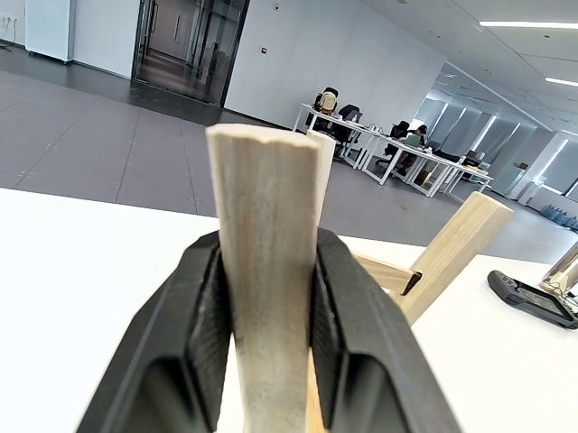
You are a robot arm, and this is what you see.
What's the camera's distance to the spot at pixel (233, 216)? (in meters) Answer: About 0.062 meters.
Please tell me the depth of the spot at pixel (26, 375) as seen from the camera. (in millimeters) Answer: Maybe 205 millimeters.
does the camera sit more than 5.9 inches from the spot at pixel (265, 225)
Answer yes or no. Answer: no
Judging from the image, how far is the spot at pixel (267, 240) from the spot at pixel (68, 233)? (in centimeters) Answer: It's about 40.2 centimeters.
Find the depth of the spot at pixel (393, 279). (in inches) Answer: I'd say 10.3 inches.
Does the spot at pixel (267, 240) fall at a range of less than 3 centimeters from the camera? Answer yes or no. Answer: no
